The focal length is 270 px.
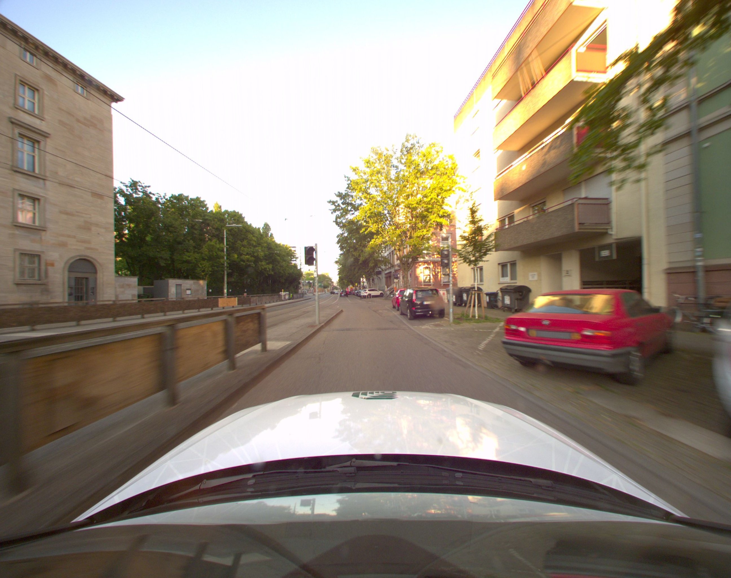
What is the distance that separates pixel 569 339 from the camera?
3931 mm

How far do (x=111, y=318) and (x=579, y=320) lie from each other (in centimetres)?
1779

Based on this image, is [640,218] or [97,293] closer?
[640,218]

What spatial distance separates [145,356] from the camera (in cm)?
304

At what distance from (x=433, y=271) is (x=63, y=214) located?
35603 millimetres

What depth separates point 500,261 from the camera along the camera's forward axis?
17041mm

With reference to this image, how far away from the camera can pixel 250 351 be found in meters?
6.19

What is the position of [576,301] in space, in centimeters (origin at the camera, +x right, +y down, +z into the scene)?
(322, 22, 428)

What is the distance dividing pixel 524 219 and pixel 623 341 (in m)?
10.7

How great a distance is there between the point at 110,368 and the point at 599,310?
600 centimetres

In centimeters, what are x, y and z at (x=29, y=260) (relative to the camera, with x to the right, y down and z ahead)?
(-2528, -196, 2029)

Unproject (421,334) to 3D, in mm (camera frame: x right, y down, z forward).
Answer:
(1711, 1541, 9133)

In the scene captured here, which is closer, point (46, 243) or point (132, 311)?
point (132, 311)

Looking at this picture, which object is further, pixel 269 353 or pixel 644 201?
pixel 644 201

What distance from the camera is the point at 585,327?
381 centimetres

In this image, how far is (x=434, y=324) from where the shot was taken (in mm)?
11069

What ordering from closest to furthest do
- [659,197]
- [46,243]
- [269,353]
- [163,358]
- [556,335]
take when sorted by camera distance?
[163,358], [556,335], [269,353], [659,197], [46,243]

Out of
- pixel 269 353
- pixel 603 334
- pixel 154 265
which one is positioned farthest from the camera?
pixel 154 265

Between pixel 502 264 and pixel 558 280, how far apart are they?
3786mm

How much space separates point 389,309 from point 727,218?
16.3 meters

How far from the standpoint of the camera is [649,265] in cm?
886

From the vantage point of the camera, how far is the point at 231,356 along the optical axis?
4.73 metres

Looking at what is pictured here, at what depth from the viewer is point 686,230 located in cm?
793
